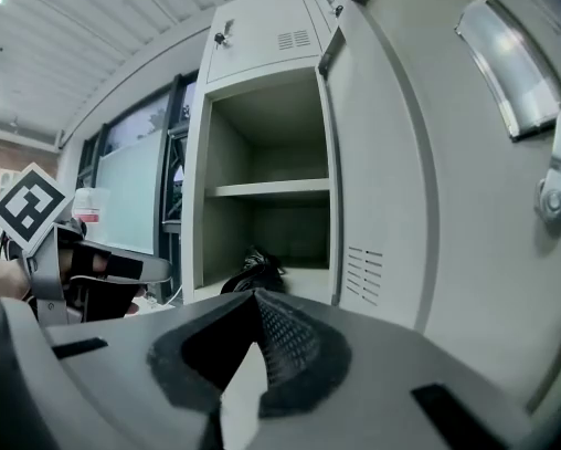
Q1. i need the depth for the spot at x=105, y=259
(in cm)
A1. around 10.2 cm

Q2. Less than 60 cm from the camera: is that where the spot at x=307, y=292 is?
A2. yes

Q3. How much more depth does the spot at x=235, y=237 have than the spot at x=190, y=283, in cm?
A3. around 20.3 cm

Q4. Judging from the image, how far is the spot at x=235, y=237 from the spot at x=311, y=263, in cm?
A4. around 26.0 cm

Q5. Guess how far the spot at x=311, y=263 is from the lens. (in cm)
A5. around 54.9 cm

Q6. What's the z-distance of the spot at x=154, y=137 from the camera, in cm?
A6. around 122.7 cm

